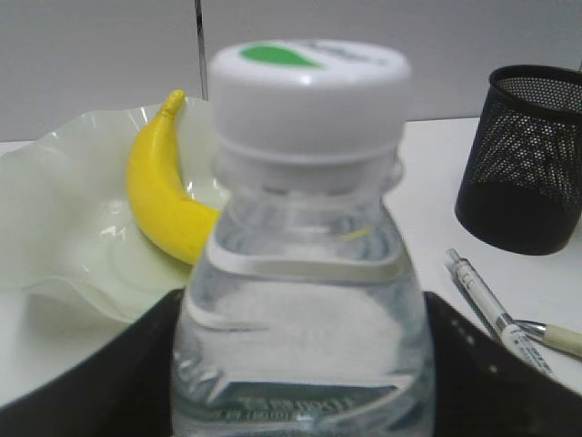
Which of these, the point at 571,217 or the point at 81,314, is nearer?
the point at 81,314

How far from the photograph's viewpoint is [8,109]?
38.2cm

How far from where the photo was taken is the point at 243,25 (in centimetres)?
38.1

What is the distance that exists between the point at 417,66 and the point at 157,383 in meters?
0.414

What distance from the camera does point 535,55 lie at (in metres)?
0.460

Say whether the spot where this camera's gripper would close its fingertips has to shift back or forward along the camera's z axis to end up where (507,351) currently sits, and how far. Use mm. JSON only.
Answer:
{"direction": "back", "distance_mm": 32}

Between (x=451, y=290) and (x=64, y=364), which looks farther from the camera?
(x=451, y=290)

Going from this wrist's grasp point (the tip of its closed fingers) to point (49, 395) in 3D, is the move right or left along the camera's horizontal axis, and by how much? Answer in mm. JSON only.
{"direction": "left", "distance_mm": 41}

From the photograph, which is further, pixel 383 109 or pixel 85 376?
pixel 383 109

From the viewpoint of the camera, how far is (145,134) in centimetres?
31.8

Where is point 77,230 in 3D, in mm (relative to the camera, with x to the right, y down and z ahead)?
(-138, 19, 290)

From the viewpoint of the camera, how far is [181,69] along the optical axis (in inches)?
15.43

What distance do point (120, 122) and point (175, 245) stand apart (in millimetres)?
125

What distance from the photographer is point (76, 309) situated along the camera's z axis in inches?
9.63

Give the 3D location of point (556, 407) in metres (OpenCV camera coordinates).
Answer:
(0.040, 0.031, 0.068)

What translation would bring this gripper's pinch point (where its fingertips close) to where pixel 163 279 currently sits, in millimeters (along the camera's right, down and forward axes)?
(-78, 10, 143)

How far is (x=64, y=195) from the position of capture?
0.292m

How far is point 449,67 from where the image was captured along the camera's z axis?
1.467 ft

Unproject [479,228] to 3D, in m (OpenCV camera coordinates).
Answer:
(0.128, 0.018, 0.306)

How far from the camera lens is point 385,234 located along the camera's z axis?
30.0cm

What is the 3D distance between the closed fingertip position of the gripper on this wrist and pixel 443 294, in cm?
16.9

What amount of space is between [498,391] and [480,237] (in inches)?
9.90

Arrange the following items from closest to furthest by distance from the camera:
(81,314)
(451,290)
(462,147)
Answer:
(81,314)
(451,290)
(462,147)

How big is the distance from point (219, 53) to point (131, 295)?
0.227 metres

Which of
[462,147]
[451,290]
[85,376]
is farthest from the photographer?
[462,147]

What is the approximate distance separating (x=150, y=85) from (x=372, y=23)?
0.674 ft
